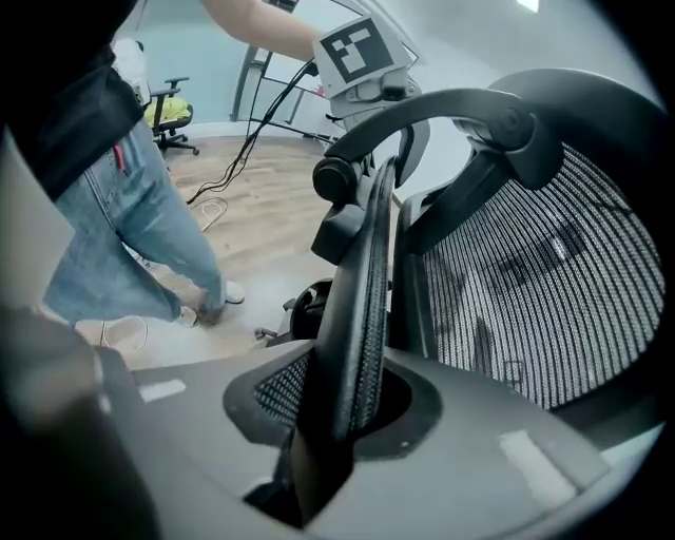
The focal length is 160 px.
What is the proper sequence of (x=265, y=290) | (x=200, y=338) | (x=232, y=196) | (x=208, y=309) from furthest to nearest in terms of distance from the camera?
1. (x=232, y=196)
2. (x=265, y=290)
3. (x=208, y=309)
4. (x=200, y=338)

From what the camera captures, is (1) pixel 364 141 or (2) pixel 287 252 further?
(2) pixel 287 252

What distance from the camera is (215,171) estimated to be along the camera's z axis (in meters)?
1.185

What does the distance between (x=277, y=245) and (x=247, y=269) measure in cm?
30.5

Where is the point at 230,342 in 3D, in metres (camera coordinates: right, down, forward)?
(-0.611, 0.435, 0.748)

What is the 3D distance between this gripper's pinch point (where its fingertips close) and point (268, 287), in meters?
1.016

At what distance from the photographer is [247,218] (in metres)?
1.140

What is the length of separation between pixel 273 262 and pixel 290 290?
24.1cm

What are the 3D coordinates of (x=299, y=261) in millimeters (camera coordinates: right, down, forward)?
(-306, -34, 1211)

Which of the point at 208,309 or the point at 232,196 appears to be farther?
the point at 232,196

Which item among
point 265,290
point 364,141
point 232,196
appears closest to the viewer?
point 364,141

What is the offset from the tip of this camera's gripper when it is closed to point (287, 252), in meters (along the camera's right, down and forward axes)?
(-0.387, -0.152, 1.085)

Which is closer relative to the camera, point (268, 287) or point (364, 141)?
point (364, 141)

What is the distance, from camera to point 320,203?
65.07 inches

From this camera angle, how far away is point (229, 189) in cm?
117.3

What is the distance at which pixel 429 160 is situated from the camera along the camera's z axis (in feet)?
5.917

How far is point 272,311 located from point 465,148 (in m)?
2.713

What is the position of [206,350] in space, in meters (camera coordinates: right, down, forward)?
(-0.721, 0.465, 0.657)

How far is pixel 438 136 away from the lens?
156.7 centimetres

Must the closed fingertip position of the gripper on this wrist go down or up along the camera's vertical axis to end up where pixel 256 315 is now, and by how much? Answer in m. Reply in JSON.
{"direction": "down", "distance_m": 0.258}

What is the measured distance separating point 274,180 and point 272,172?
0.161m

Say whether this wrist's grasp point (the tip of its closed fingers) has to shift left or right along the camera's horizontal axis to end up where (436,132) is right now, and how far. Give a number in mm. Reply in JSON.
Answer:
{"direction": "right", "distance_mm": 1315}

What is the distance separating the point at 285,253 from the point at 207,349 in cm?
81.4

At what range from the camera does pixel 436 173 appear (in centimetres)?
181.6

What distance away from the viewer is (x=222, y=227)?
1006mm

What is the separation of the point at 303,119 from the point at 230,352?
3.314 m

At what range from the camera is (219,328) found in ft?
2.463
